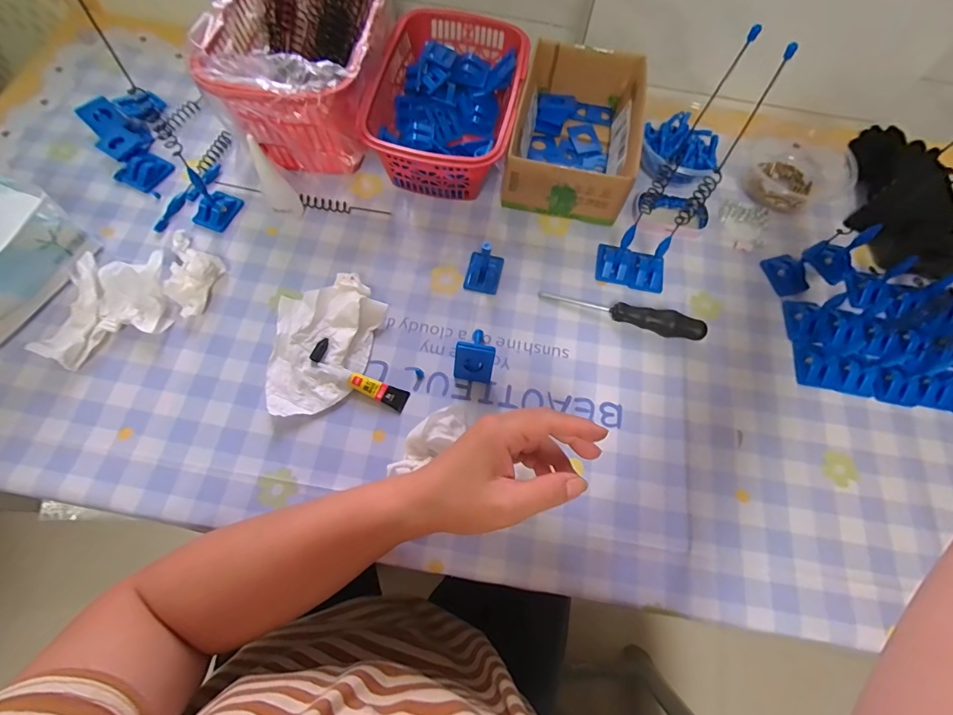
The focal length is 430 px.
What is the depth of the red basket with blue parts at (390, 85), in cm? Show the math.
Opposite edges: (464, 12), (417, 193)
Real size across the line of sight ≈ 20.7 cm
Size in pixels = √((464 − 417)² + (193 − 12)²) = 187 px
Depth = focal length × real size ÷ size in pixels = 430 × 20.7 ÷ 187 = 47.6 cm
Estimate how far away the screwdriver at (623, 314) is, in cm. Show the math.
Opposite edges: (541, 298), (705, 322)
Real size across the line of sight ≈ 16.0 cm
Size in pixels = √((705 − 541)² + (322 − 298)²) = 166 px
Depth = focal length × real size ÷ size in pixels = 430 × 16.0 ÷ 166 = 41.4 cm
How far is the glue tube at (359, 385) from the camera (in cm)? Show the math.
Opposite edges: (316, 365), (407, 400)
Real size across the line of sight ≈ 8.9 cm
Size in pixels = √((407 − 316)² + (400 − 365)²) = 97 px
Depth = focal length × real size ÷ size in pixels = 430 × 8.9 ÷ 97 = 39.5 cm
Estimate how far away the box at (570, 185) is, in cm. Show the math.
Opposite edges: (593, 48), (562, 217)
Real size across the line of sight ≈ 19.0 cm
Size in pixels = √((593 − 562)² + (217 − 48)²) = 172 px
Depth = focal length × real size ÷ size in pixels = 430 × 19.0 ÷ 172 = 47.5 cm
